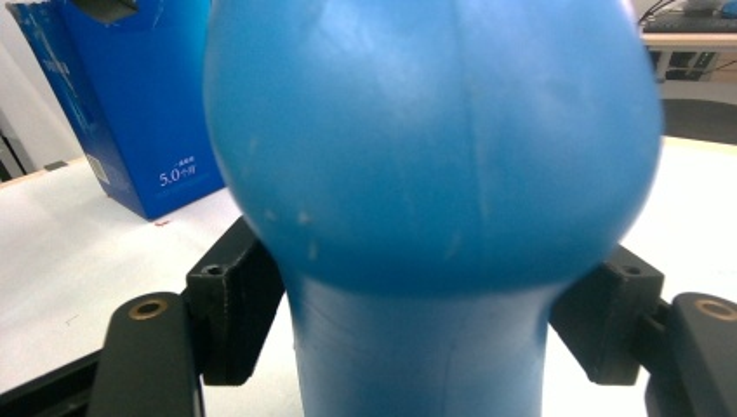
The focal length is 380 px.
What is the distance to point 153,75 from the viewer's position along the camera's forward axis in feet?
0.916

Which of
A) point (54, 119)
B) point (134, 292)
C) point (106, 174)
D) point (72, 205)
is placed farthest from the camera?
point (54, 119)

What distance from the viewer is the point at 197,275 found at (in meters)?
0.065

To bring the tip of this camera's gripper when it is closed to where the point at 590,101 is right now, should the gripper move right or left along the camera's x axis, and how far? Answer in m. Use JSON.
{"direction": "right", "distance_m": 0.017}

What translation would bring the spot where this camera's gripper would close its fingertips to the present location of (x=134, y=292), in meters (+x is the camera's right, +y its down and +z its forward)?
(-0.157, 0.047, 0.126)

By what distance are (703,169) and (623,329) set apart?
36.0 centimetres

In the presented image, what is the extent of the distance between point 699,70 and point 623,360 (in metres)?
2.717

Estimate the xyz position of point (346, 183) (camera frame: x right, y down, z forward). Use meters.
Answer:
(-0.002, -0.003, 0.044)

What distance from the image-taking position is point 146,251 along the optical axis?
0.908ft

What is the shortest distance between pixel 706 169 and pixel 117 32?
1.566 feet

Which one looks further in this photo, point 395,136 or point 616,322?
point 616,322

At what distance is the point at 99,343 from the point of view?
205 millimetres

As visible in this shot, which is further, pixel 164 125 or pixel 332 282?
pixel 164 125

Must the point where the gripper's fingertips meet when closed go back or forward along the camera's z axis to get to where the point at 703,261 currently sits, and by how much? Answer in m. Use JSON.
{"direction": "forward", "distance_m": 0.116}

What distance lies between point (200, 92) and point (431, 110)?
1.043ft

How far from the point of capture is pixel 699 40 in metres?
1.048

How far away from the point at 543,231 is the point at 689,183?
35.6cm

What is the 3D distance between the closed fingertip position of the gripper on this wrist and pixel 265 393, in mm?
115

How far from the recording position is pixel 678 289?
0.688ft

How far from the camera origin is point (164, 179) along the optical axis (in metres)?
0.309

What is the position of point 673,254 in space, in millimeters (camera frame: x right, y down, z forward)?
(192, 29, 235)

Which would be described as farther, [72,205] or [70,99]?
[72,205]

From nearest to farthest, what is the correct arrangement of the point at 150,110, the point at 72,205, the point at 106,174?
the point at 150,110 → the point at 106,174 → the point at 72,205

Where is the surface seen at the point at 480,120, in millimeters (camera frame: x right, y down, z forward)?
(13, -10, 42)

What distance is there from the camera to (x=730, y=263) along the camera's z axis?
22.5 centimetres

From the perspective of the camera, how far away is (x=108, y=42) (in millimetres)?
253

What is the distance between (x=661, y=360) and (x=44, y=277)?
0.336 m
